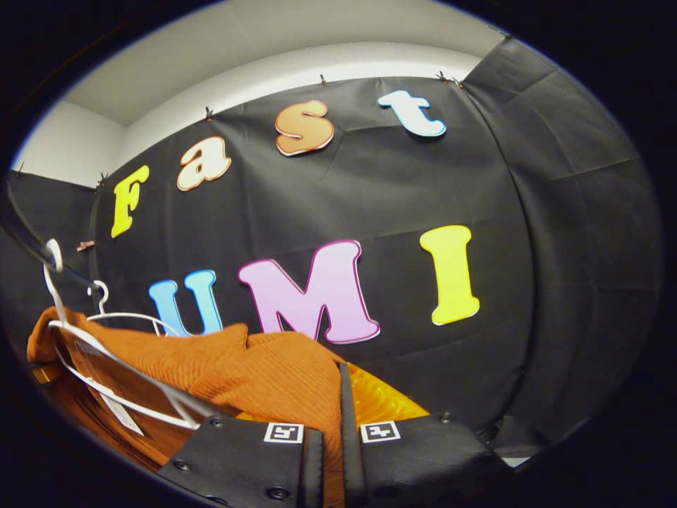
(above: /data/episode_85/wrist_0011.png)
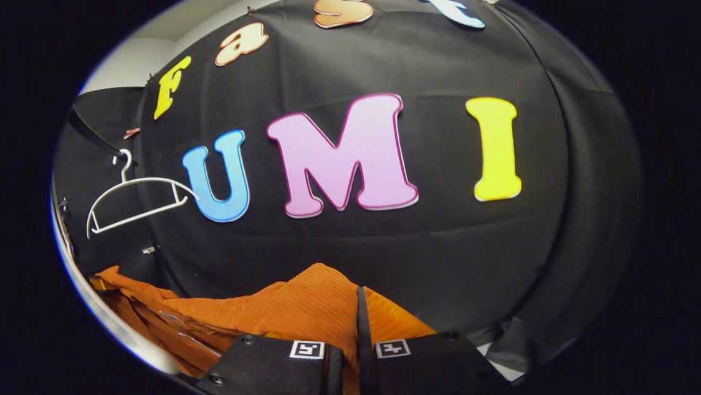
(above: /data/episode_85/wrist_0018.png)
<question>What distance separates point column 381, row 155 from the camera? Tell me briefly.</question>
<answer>Looks like 43.7 cm.</answer>
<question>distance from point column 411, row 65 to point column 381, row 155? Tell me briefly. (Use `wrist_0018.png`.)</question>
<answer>Estimated: 28.4 cm.</answer>
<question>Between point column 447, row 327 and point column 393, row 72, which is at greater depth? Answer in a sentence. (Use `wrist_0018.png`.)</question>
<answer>Point column 447, row 327 is more distant.</answer>
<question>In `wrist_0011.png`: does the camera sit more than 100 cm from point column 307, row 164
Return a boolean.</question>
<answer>false</answer>
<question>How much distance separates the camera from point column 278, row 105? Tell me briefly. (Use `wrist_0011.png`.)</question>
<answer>65.5 cm from the camera.</answer>
